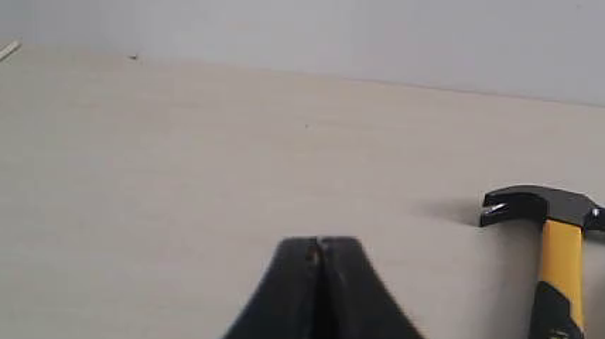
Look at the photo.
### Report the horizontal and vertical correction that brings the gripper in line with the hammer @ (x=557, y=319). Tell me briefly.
Roughly 13.4cm right and 18.0cm down.

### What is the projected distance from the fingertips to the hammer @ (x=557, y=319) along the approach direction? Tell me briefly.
Estimated 22.4cm.

